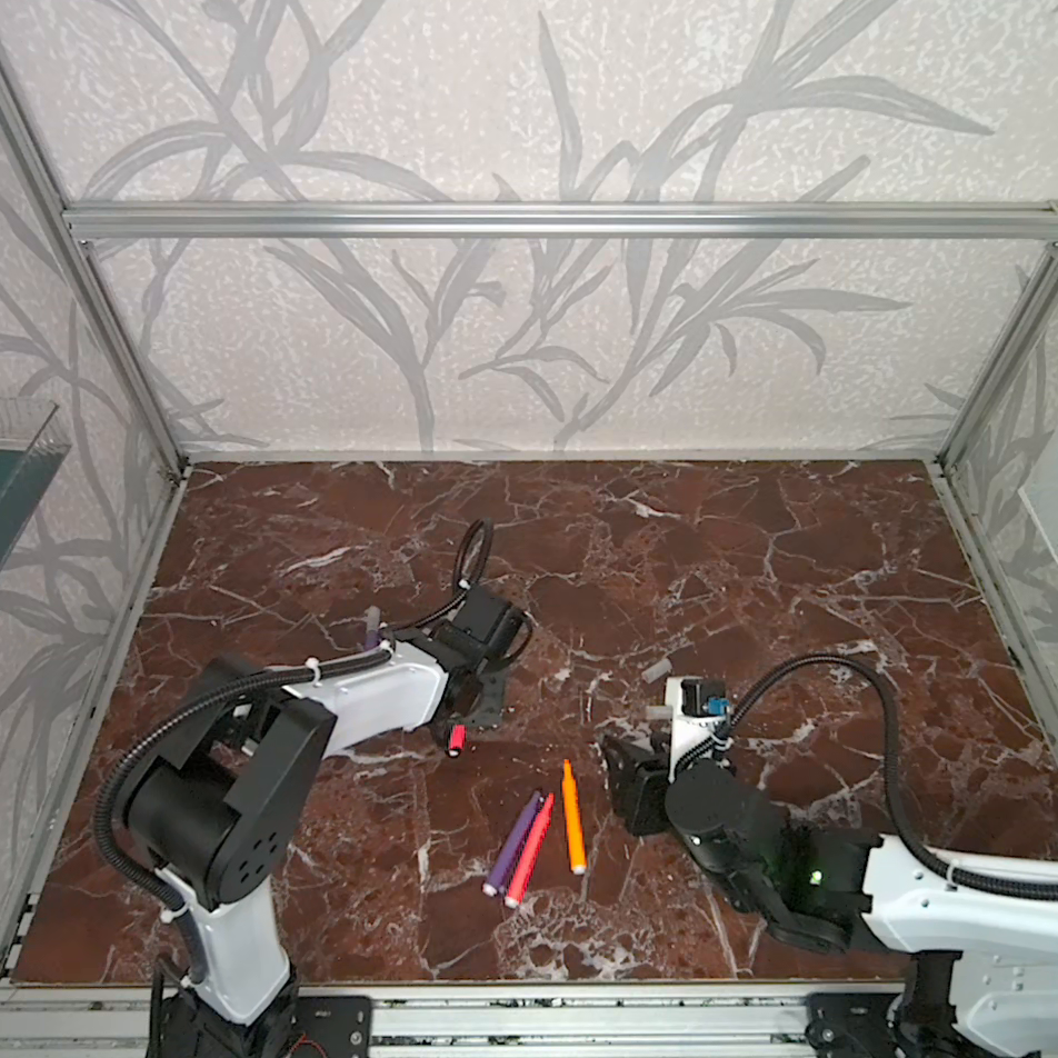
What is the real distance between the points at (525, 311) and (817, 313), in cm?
39.2
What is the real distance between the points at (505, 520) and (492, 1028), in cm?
62.4
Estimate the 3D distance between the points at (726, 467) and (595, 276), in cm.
36.0
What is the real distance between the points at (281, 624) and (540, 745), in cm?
37.3
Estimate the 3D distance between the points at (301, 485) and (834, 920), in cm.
89.8
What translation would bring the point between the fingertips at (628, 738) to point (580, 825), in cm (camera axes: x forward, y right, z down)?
6.5, -4.3, 11.0
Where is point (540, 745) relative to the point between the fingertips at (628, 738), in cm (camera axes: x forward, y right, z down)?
13.3, -8.5, 4.2
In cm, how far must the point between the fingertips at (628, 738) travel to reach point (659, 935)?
20.0
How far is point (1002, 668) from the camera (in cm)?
101.8
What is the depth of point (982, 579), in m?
1.13
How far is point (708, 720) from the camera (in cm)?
70.0
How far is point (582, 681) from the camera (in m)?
1.00
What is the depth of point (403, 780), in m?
0.92
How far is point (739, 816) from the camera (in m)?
0.59
